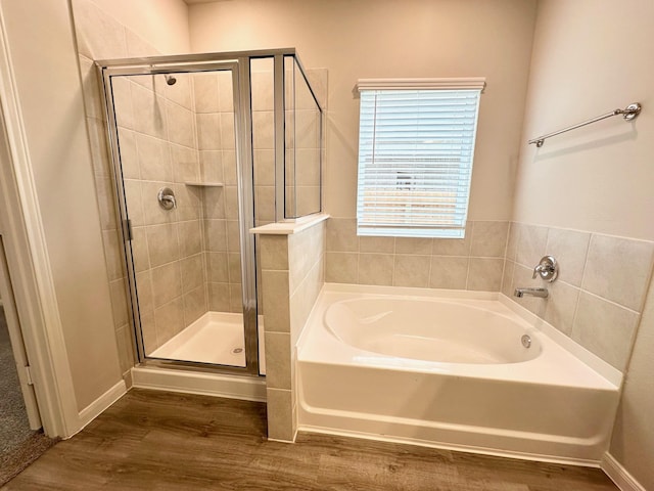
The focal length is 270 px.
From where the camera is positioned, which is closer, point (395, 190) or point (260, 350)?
point (260, 350)

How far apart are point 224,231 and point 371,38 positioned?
5.81 ft

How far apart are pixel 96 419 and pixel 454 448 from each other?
1812mm

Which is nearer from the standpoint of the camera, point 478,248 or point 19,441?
point 19,441

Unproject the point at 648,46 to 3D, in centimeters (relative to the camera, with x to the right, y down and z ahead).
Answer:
(127, -78, 107)

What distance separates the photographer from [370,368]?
1.28 meters

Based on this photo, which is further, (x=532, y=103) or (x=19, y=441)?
(x=532, y=103)

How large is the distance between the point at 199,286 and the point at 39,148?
52.5 inches

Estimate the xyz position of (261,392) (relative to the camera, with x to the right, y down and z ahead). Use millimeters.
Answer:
(-383, 852, 1571)

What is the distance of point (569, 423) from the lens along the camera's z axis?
1194mm

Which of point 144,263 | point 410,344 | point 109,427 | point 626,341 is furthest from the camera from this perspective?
point 410,344

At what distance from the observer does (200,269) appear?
2236mm

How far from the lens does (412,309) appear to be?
82.0 inches

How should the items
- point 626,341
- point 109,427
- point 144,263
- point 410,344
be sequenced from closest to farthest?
point 626,341 < point 109,427 < point 144,263 < point 410,344

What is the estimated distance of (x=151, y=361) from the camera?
5.55ft

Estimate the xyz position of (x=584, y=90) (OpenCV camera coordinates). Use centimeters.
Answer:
(131, -79, 137)

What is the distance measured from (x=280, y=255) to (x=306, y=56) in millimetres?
1624

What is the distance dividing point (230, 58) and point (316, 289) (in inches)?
55.7

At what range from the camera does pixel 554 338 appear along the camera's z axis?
1511 millimetres

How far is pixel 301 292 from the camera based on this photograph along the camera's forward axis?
1439 mm

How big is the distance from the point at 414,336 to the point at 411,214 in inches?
36.9

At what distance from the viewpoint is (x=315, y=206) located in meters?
1.91

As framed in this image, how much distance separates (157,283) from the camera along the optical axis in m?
1.83
